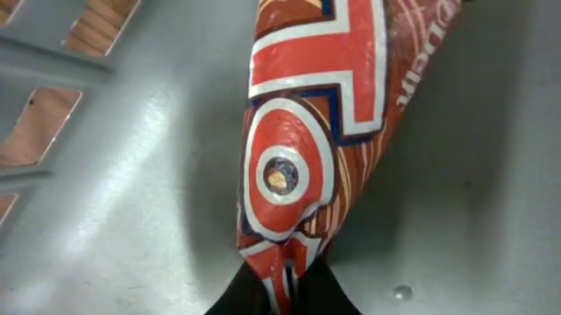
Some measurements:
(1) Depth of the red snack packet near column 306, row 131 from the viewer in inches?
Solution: 2.5
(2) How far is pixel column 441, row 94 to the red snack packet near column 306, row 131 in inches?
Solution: 2.0
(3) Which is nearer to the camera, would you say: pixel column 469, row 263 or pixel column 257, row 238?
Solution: pixel column 257, row 238
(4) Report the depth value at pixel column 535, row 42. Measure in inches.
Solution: 3.2
